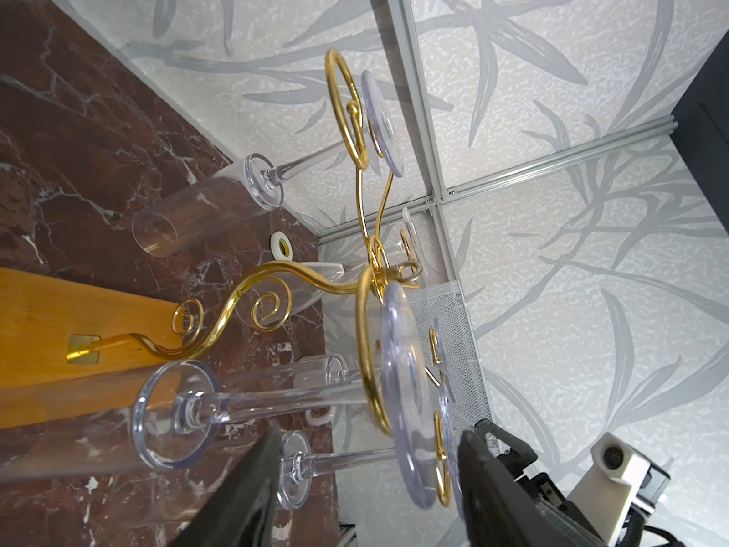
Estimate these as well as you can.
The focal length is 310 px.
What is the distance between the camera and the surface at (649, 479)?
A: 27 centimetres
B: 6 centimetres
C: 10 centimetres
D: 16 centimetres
A: 27 centimetres
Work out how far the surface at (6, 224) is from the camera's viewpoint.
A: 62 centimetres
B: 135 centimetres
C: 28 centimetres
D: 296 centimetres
C: 28 centimetres
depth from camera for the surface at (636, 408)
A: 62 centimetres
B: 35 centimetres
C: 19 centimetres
A: 62 centimetres
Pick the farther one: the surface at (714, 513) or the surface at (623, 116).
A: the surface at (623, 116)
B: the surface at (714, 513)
A: the surface at (623, 116)
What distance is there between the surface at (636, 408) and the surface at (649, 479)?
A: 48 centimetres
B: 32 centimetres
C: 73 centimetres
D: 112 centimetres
A: 48 centimetres
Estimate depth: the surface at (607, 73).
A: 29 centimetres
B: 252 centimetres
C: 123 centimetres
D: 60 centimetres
D: 60 centimetres
